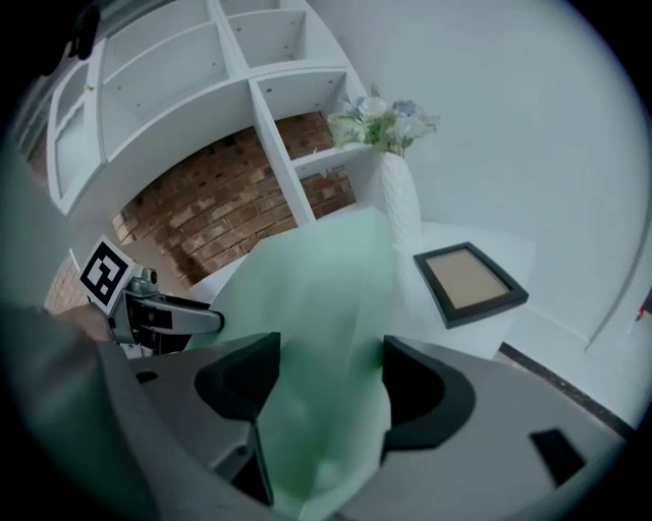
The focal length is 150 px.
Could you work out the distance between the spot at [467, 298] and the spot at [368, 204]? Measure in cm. About 48.8 cm
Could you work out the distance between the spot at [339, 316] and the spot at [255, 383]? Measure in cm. About 5.8 cm
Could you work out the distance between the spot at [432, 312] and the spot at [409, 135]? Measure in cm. About 28.1 cm
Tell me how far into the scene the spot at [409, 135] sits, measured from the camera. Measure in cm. About 20.2 cm
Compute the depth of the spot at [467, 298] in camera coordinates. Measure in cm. About 14.2 cm
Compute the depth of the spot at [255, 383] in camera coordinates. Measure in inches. About 2.3 in
